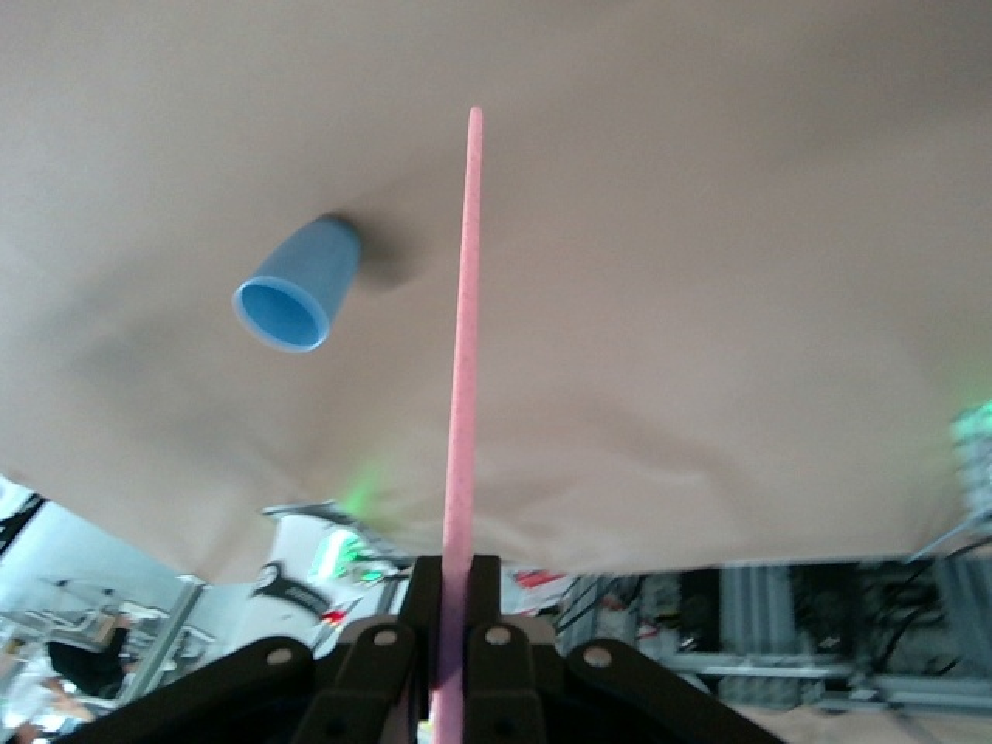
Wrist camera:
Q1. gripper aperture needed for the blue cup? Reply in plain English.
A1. I'd put it at 7.2 centimeters.

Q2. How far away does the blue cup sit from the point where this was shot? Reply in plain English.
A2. Somewhere near 47.1 centimeters.

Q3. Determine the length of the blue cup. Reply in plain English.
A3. About 12.4 centimeters, I think.

